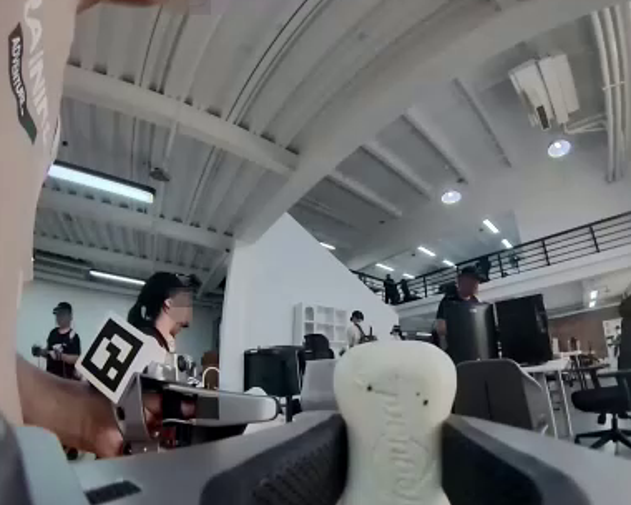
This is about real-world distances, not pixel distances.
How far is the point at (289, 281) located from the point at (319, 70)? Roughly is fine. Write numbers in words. Three hundred twenty-one centimetres
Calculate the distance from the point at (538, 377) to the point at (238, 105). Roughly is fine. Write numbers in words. Two hundred sixty-five centimetres
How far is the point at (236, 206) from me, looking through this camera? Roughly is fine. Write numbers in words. Three hundred five centimetres
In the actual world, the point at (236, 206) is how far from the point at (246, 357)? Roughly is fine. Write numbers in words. One hundred seventy-two centimetres
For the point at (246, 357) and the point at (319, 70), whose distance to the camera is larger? The point at (246, 357)
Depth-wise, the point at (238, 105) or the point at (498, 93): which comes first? The point at (238, 105)
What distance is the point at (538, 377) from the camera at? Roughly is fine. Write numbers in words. Eighty-eight centimetres
